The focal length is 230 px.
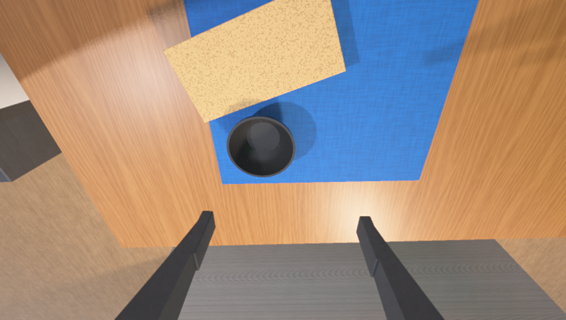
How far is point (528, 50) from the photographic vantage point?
0.268 metres

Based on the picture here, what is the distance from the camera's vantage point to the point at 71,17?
25.7 cm

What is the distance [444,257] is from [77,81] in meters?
0.822

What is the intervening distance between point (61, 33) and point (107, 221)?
0.305 meters

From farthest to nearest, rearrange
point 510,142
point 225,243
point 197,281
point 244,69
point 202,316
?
point 197,281 > point 202,316 > point 225,243 > point 510,142 > point 244,69

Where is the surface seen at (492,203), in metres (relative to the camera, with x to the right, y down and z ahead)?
(0.349, 0.073, 0.387)

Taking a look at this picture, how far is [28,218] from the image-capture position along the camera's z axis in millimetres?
1702

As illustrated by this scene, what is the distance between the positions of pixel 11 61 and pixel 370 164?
48.3 cm

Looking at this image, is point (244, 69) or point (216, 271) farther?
point (216, 271)

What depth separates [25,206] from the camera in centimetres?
164.1

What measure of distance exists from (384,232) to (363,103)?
0.839 feet

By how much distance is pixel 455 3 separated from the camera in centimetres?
24.4

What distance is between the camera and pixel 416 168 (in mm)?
350

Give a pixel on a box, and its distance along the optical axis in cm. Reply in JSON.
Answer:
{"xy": [258, 56], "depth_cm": 24.9}

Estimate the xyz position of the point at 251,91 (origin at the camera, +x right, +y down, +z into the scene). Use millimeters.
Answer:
(-36, -79, 269)

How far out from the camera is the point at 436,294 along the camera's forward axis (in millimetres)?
522

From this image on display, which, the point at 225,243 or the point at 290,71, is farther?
the point at 225,243

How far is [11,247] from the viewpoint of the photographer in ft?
6.158

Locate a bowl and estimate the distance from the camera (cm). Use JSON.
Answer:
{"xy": [261, 146], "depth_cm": 33.0}
